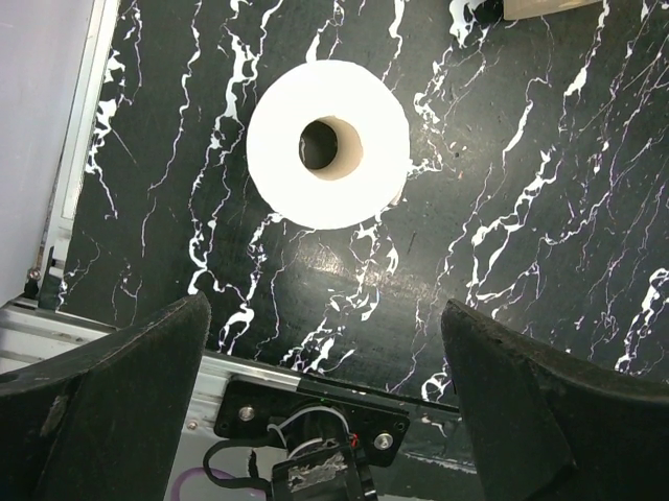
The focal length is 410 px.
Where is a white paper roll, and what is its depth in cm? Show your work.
Pixel: (336, 93)
Opposite edges: (324, 60), (332, 227)
Span in pixels = √((332 - 324)² + (227 - 60)²) = 167 px
Actual span ≈ 10.1 cm
Distance from the camera = focal length · actual span / span in pixels = 410 · 10.1 / 167 = 24.8 cm
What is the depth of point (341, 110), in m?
0.251
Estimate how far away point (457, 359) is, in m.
0.130
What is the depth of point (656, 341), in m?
0.459
